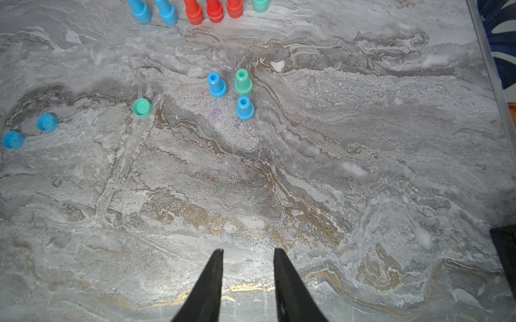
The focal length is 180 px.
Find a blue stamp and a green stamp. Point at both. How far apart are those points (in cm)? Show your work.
Blue stamp: at (217, 84), depth ≈ 24.9 cm
Green stamp: at (243, 82), depth ≈ 24.6 cm
Offset across the image ≈ 3.6 cm
Depth offset = 24.9 − 24.6 = 0.3 cm
Distance = √(offset across the image² + depth offset²) = √(3.6² + 0.3²) = 3.6 cm
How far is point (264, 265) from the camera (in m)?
0.234
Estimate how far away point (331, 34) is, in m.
0.282
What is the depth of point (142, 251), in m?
0.246
